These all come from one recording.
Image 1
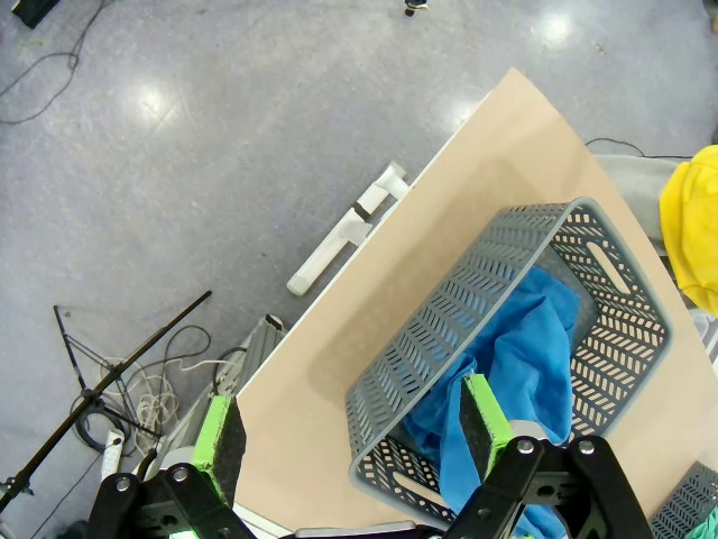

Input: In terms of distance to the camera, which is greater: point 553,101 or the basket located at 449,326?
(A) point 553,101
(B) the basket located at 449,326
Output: A
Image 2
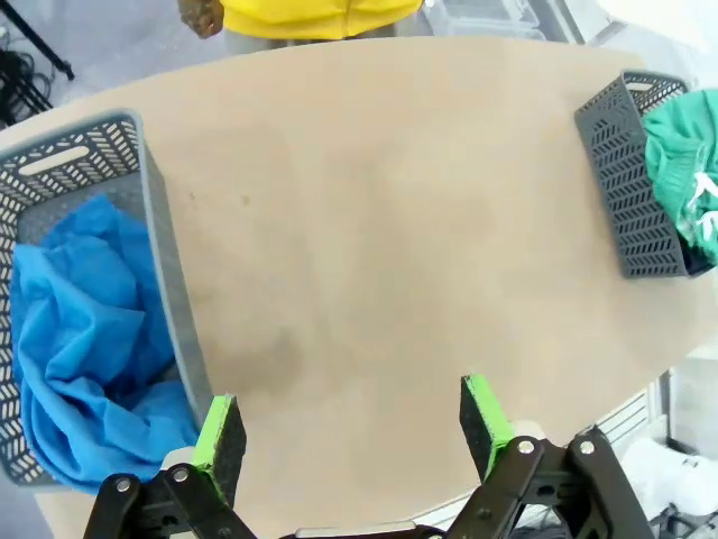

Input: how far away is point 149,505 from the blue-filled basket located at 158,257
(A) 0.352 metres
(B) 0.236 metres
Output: B
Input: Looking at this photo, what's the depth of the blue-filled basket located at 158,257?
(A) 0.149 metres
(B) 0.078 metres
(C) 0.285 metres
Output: C
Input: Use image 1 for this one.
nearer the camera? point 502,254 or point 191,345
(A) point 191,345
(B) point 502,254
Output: B
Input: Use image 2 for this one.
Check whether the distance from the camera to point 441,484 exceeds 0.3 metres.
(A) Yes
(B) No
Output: A
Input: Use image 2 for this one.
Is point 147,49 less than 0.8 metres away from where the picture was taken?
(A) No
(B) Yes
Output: A
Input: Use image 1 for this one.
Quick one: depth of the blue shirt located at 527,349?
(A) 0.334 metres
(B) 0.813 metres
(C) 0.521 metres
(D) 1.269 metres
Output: A
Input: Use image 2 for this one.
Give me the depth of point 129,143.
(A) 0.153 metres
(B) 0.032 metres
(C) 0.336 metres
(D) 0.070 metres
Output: C
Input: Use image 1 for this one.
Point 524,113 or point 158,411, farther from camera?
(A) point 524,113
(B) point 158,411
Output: B
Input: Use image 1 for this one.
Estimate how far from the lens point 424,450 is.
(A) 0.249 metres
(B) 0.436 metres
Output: B
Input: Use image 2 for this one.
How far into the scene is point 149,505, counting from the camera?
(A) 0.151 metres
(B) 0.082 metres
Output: B
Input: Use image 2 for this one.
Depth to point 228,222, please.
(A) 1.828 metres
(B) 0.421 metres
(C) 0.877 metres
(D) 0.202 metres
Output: B
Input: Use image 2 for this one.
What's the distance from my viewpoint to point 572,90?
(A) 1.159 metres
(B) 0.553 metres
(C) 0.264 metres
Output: B
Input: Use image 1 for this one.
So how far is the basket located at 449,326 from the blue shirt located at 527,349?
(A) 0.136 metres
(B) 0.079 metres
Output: B
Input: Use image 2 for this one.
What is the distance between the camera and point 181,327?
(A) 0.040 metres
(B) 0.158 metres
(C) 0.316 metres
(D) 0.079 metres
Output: C
